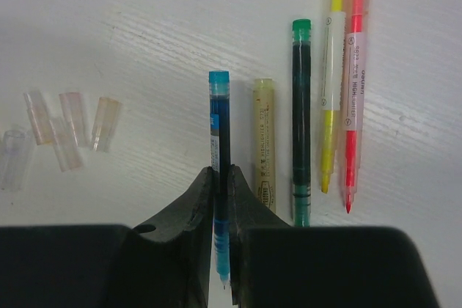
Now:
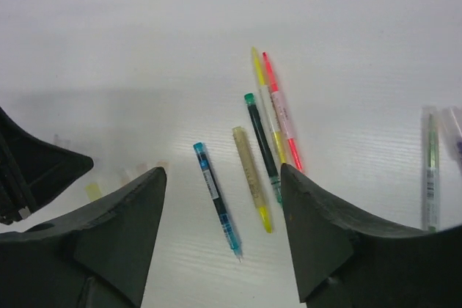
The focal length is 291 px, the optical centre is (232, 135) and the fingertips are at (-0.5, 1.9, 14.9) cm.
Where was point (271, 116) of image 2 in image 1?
[334, 80]
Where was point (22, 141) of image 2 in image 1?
out of view
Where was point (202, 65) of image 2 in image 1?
out of view
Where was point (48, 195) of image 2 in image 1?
out of view
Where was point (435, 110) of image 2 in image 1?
out of view
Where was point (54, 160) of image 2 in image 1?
out of view
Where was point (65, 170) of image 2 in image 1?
out of view
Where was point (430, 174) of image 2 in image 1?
out of view
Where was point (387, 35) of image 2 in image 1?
out of view
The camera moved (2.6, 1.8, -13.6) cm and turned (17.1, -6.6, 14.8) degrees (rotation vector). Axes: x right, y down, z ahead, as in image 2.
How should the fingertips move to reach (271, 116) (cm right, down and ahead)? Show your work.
Match in image 1: (334, 80)
Lens distortion: small
Corrected for the turn = (334, 80) rotated by (-17.1, 6.6, -14.8) degrees = (363, 137)
Disparity in x = 363 − 271 = 92 px
Pixels from centre = 363 − 232 = 131 px
Depth = (focal length × move right − pixels from centre × move ahead) / disparity = (291 × 2.6 − 131 × (-13.6)) / 92 = (756.6 − (-1781.6)) / 92 = 2538.2 / 92 = 27.6 cm
Right of the camera = (x − centre x) × depth / focal length = (271 − 232) × 27.6 / 291 = 3.7 cm
Down from the camera = (y − centre y) × depth / focal length = (116 − 135) × 27.6 / 291 = -1.8 cm
From the fingertips = (right, down, depth) − fingertips = (3.7, -1.8, 27.6) − (-0.5, 1.9, 14.9) = (4.2, -3.7, 12.7) cm
Is that point where the fingertips would close? no
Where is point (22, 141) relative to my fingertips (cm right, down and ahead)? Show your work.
Match in image 1: out of view, so can't triangulate
Depth ≈ 23.8 cm
Right of the camera ≈ -17.4 cm
Down from the camera ≈ 0.5 cm
From the fingertips = (right, down, depth) − fingertips = (-17.4, 0.5, 23.8) − (-0.5, 1.9, 14.9) = (-16.9, -1.4, 8.9) cm
Is that point where the fingertips would close? no
